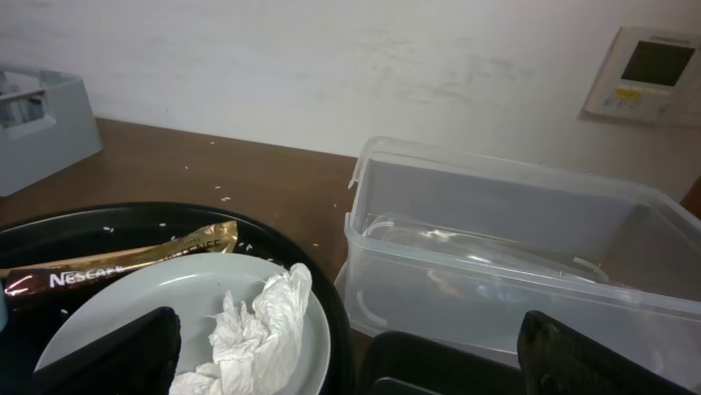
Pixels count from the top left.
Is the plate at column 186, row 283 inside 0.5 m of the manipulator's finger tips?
Yes
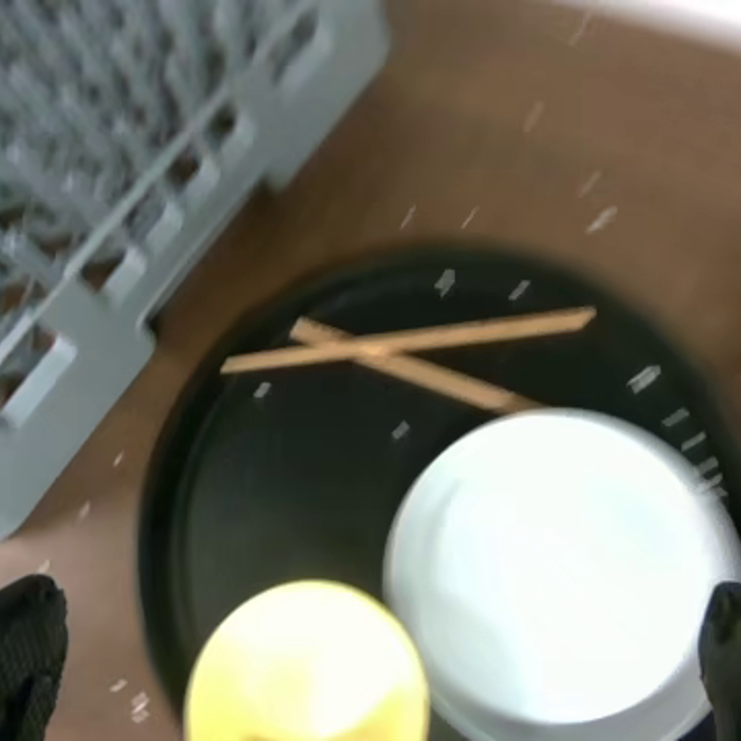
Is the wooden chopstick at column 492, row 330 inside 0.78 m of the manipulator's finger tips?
Yes
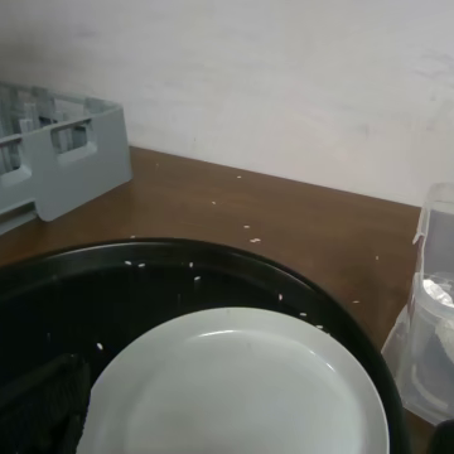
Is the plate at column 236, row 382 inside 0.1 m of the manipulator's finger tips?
No
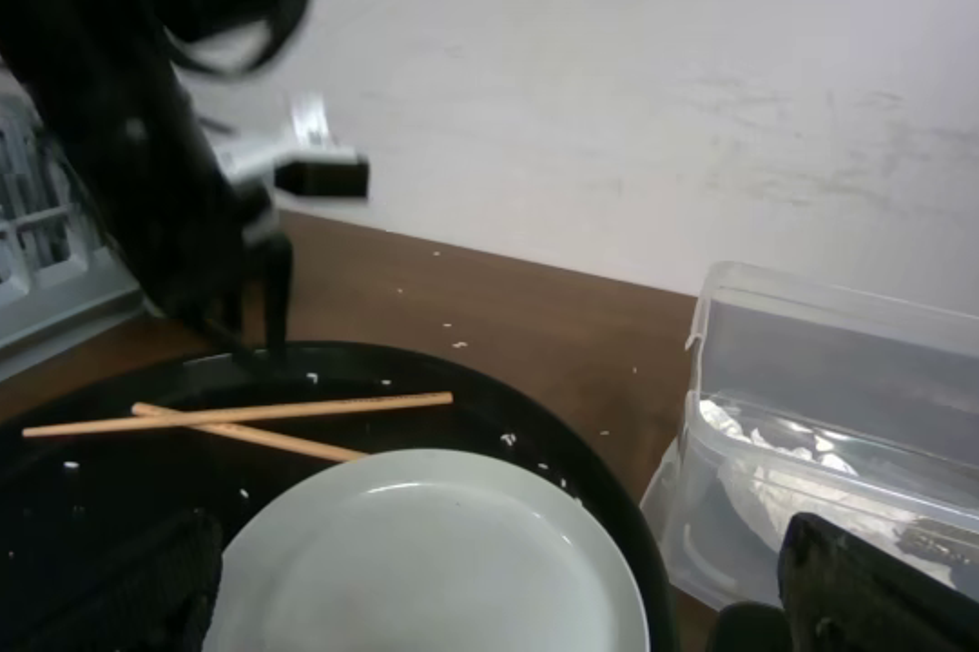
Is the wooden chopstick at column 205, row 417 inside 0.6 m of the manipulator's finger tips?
Yes
